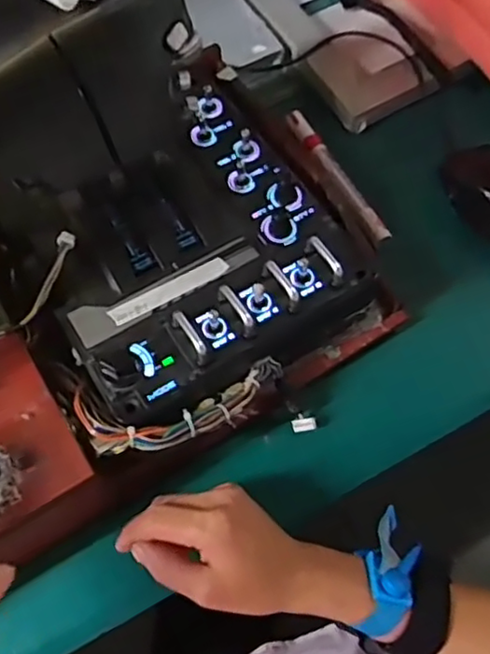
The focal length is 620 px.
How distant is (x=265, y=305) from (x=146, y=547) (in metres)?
0.156

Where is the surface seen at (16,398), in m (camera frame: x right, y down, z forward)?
(-0.129, 0.041, 0.347)

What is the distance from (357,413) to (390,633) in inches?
12.55

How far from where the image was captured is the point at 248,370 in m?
0.376

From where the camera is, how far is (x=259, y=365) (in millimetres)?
377

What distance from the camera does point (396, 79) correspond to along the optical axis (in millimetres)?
523

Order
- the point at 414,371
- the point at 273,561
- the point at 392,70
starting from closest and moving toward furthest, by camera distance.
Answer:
the point at 273,561 < the point at 392,70 < the point at 414,371

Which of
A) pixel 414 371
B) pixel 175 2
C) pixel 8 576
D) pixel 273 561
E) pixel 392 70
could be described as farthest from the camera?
pixel 414 371

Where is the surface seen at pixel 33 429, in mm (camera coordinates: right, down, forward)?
(-117, 57, 338)

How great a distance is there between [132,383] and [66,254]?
0.102 metres

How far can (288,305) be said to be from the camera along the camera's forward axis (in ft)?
1.209

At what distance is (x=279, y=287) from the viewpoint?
0.371 meters

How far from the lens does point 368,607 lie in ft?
1.129

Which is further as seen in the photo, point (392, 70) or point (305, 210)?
point (392, 70)

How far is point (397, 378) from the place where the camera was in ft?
2.040

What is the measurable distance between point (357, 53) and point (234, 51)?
105 millimetres

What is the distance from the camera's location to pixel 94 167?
1.285ft

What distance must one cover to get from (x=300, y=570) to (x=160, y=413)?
0.390 ft

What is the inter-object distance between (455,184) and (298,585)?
320mm

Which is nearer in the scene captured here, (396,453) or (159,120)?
(159,120)

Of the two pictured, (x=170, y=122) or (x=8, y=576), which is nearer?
(x=8, y=576)

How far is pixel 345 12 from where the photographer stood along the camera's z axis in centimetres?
58.0

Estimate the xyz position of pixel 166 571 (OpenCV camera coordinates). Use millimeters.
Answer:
(-43, 135, 332)
